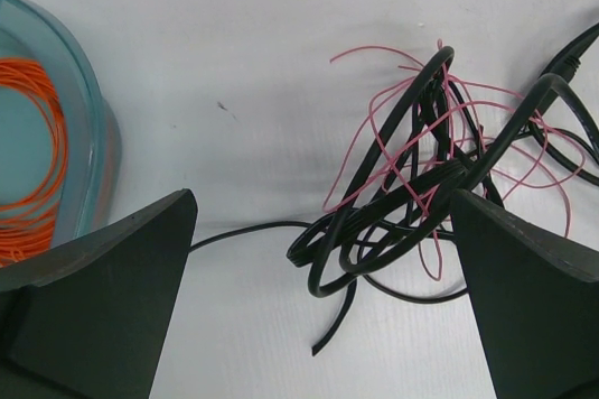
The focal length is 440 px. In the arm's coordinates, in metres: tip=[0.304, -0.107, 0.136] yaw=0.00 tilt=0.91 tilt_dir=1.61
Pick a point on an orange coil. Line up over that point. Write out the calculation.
Orange coil: at (6, 234)
Where the gripper would land: (335, 181)
Gap right in the picture ≈ -0.210 m
Gap up in the picture ≈ -0.033 m
Picture right, in the arm's axes = (cos(yaw), sin(yaw)) = (cos(0.00), sin(0.00)) = (1.000, 0.000)
Picture up, in the arm's axes = (-sin(yaw), cos(yaw)) = (0.000, 1.000)
Move = gap right × picture right + gap up × picture up = -0.210 × (1.000, 0.000) + (-0.033) × (0.000, 1.000) = (-0.210, -0.033) m
New position = tip + move = (0.304, -0.107) + (-0.210, -0.033) = (0.094, -0.140) m
Length of the move = √((-0.210)² + (-0.033)²) = 0.213 m
Lined up before moving (within 0.02 m)? 0.213 ≥ 0.02, so no
